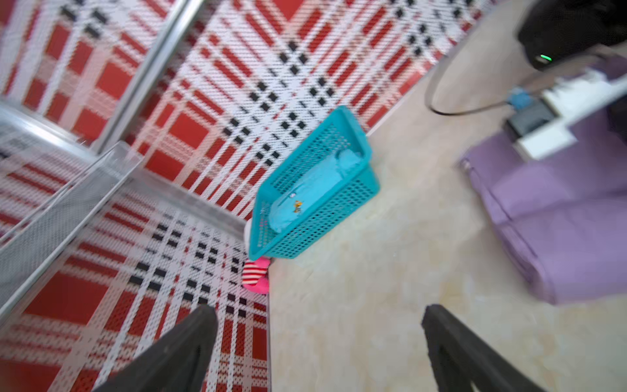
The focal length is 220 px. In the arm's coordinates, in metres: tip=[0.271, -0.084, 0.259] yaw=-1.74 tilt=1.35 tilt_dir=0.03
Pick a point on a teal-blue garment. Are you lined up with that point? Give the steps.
Teal-blue garment: at (331, 169)
Going straight down, the gripper lands at: (480, 386)
Error right in the picture ≈ -0.101 m
Error up in the picture ≈ 0.344 m
Picture right, in the arm's axes = (cos(yaw), sin(yaw)) = (cos(-1.74), sin(-1.74)) = (-0.168, -0.986)
Picture up, in the arm's axes = (-sin(yaw), cos(yaw)) = (0.986, -0.168)
Move = error right * picture right + error up * picture up = -0.101 * (-0.168, -0.986) + 0.344 * (0.986, -0.168) = (0.356, 0.042) m
New position = tip + move = (0.271, -0.084) + (0.356, 0.042) = (0.627, -0.042) m
Distance to move = sqrt(0.356^2 + 0.042^2) = 0.358 m
Lined up (within 0.02 m)? 0.358 >= 0.02, so no
